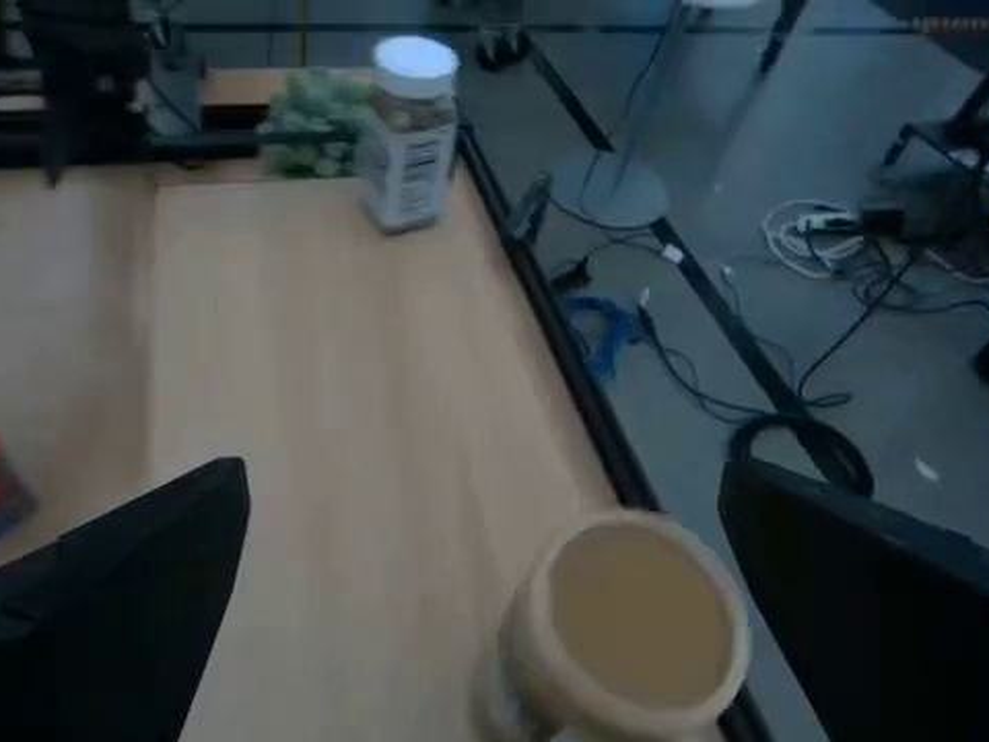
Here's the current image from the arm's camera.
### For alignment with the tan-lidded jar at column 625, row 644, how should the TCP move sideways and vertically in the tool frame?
Lining the jaws up with the tan-lidded jar at column 625, row 644 requires a translation of 1.6 inches to the right and 2.6 inches down.

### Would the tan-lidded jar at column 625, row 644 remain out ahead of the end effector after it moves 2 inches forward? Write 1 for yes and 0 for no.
0

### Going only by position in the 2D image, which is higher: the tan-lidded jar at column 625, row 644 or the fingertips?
In the 2D image, the fingertips appear higher than the tan-lidded jar at column 625, row 644.

